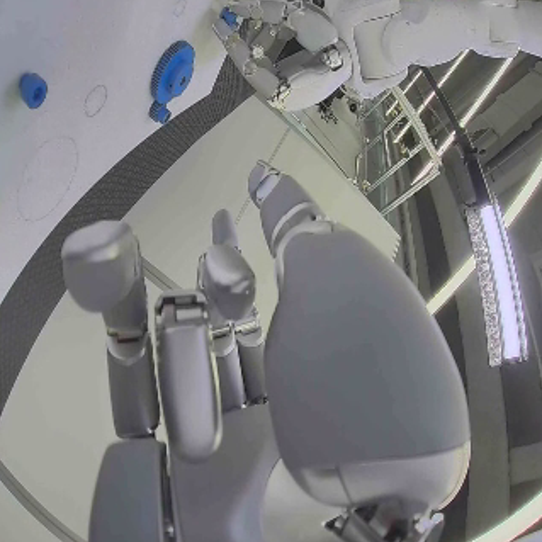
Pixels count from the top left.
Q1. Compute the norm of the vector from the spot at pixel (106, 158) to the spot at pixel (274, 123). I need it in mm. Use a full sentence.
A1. The spot at pixel (106, 158) and the spot at pixel (274, 123) are 1259 mm apart.

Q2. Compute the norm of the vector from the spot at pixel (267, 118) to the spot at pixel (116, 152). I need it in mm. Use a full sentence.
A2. The spot at pixel (267, 118) and the spot at pixel (116, 152) are 1240 mm apart.

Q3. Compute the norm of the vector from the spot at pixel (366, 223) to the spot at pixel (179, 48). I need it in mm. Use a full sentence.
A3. The spot at pixel (366, 223) and the spot at pixel (179, 48) are 1431 mm apart.

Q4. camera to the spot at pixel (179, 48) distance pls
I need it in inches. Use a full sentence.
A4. The distance between the lens and the spot at pixel (179, 48) is 7.1 in.

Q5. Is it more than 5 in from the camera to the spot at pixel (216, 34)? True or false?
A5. true

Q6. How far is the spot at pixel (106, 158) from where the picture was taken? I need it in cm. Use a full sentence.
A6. The distance between the lens and the spot at pixel (106, 158) is 20.0 cm.

